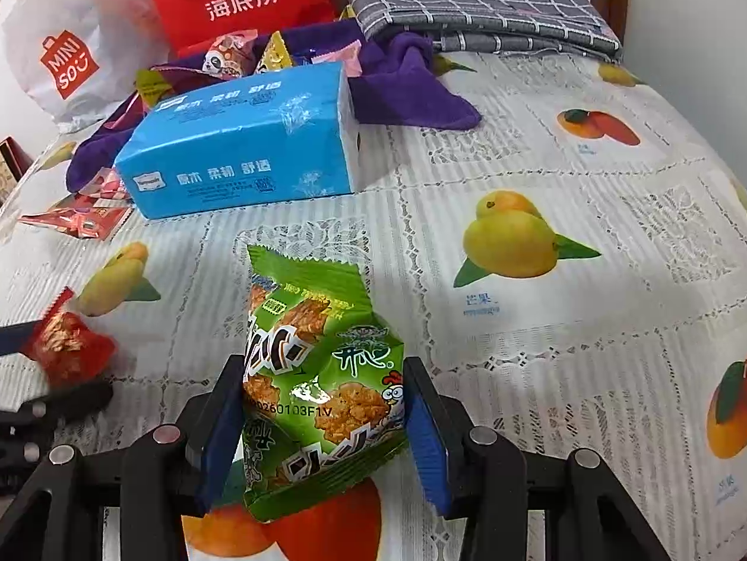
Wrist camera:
Input: If you start at the green packet and move toward the purple cloth at x=398, y=88 in the picture, do you go down or up?
Output: up
Input: To end up at the purple cloth at x=398, y=88, should the blue tissue pack be nudged left or right?
Output: right
Input: For grasp planning: is the width of the green packet less than 1.9cm?
Output: Nope.
Input: Look at the green packet. Is the purple cloth at x=398, y=88 closer to the camera than that, or farther?
Output: farther
Input: With the camera as the reference point, is the green packet closer or farther than the blue tissue pack?
Output: closer
Input: Toward the blue tissue pack in the image: is the green packet moved up or down?
Output: up
